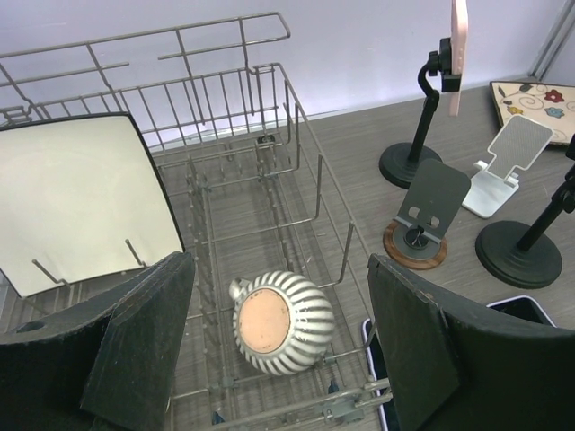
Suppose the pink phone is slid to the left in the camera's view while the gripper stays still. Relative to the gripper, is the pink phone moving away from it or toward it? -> Toward it.
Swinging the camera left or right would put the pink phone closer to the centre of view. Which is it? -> Right.
